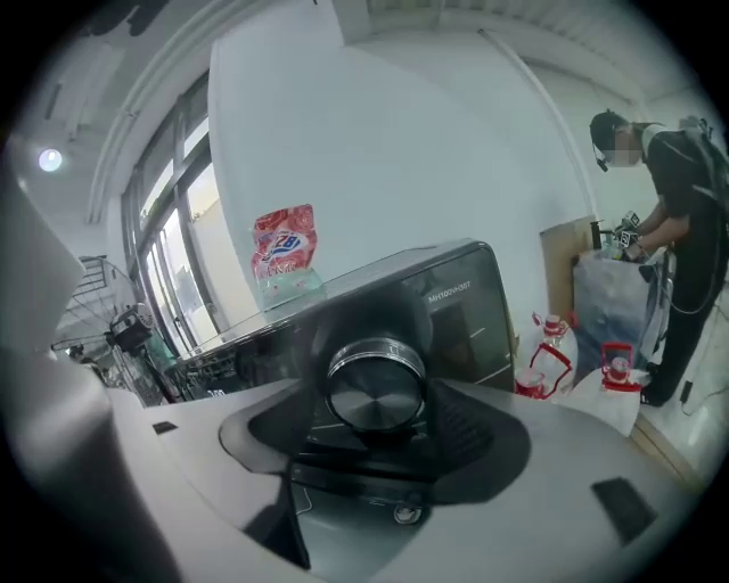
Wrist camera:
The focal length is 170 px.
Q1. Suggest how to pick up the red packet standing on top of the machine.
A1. Pinch it gently, keeping it upright

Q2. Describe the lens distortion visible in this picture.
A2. Strong fisheye curvature with dark corners

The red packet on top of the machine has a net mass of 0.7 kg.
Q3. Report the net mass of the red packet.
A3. 0.7 kg

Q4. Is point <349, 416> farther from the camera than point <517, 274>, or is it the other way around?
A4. Point <517, 274>.

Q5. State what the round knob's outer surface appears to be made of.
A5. It appears to be made of shiny, brushed metal.

